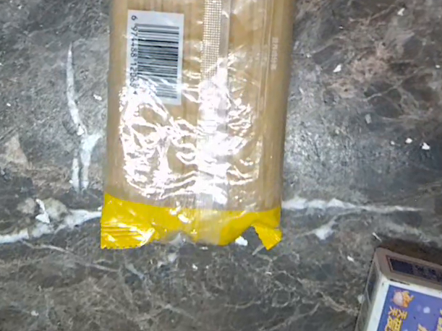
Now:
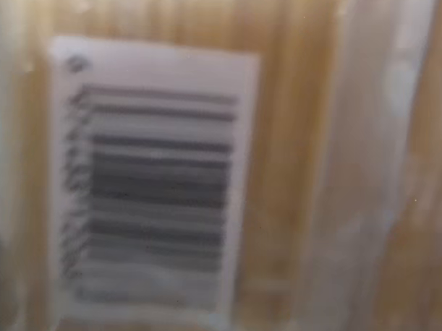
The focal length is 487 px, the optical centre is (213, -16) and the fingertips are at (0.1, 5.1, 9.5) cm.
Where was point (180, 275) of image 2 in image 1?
[166, 84]
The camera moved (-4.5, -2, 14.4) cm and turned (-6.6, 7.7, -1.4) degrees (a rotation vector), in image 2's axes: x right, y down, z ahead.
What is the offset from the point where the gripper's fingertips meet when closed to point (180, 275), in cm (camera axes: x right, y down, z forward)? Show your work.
In image 1: (166, 84)
Lens distortion: small
Without the rotation = (166, 84) rotated by (6.6, -7.7, 1.4) degrees = (98, 26)
Shift in y = 26 - 275 = -249 px
Pixels from centre = 26 - (-16) = 42 px
Depth = (focal length * move down - pixels from centre * move ahead) / shift = (487 * (-2) - 42 * 14.4) / (-249) = (-974 - 604.8) / (-249) = -1578.8 / (-249) = 6.3 cm
Right of the camera ≈ -0.4 cm
Down from the camera ≈ 3.5 cm
From the fingertips = (right, down, depth) - fingertips = (-0.4, 3.5, 6.3) - (0.1, 5.1, 9.5) = (-0.5, -1.6, -3.2) cm
Between the fingers? no
